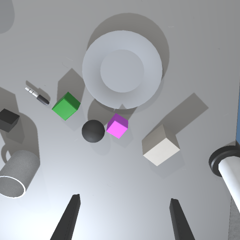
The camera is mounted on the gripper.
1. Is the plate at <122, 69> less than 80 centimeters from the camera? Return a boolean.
true
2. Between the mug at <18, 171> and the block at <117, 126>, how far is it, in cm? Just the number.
24.9
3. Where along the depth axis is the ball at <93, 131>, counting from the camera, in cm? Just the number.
41.8
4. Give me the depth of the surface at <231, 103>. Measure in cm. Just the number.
42.2
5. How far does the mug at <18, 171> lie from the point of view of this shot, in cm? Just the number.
45.8
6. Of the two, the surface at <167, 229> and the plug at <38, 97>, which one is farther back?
surface at <167, 229>
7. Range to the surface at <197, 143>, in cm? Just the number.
47.9
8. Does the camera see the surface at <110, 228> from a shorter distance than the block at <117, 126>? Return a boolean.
false
